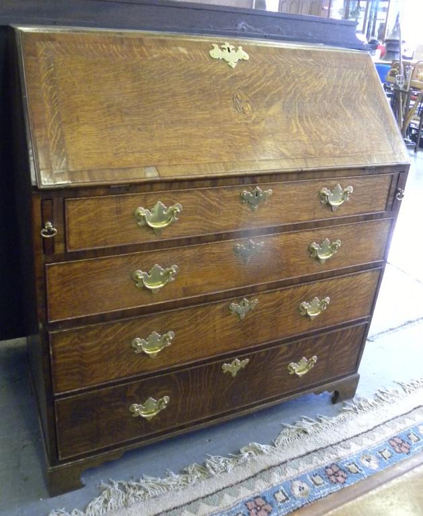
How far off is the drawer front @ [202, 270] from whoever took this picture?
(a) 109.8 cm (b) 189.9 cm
(b) 189.9 cm

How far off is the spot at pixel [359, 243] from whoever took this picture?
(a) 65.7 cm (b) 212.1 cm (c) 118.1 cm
(b) 212.1 cm

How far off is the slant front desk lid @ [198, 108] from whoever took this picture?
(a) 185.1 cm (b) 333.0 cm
(a) 185.1 cm

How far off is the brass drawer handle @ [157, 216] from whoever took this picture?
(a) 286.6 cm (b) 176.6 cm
(b) 176.6 cm

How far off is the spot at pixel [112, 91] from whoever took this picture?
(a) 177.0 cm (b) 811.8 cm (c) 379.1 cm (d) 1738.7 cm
(a) 177.0 cm

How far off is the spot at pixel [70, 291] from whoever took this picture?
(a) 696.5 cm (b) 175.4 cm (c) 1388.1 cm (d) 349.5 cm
(b) 175.4 cm

